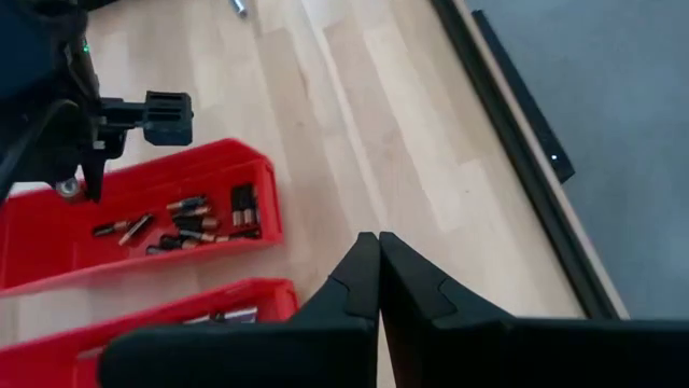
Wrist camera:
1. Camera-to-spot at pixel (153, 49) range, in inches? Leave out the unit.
20.4
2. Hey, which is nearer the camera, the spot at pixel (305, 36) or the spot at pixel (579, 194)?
spot at pixel (305, 36)
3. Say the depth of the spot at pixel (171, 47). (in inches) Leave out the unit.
20.2
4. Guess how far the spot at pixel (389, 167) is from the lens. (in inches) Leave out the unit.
16.2
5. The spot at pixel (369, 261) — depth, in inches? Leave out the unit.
3.3
